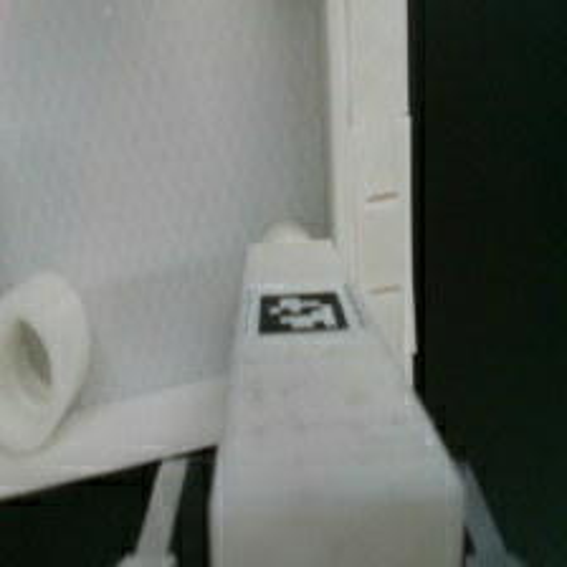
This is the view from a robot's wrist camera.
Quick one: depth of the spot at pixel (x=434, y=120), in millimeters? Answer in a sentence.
It's roughly 170 mm from the lens.
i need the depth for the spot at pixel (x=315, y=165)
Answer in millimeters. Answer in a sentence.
I'd say 168 mm.
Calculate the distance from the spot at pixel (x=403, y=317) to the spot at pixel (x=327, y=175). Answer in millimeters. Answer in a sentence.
They're about 42 mm apart.
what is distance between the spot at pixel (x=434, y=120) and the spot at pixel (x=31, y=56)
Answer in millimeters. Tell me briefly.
Straight line: 164 mm.
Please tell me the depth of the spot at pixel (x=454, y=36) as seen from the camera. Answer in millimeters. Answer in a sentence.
The depth is 166 mm.
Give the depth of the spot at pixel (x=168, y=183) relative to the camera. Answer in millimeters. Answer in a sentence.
The camera is 167 mm from the spot at pixel (x=168, y=183).
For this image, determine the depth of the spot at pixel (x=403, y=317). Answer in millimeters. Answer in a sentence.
Its depth is about 152 mm.
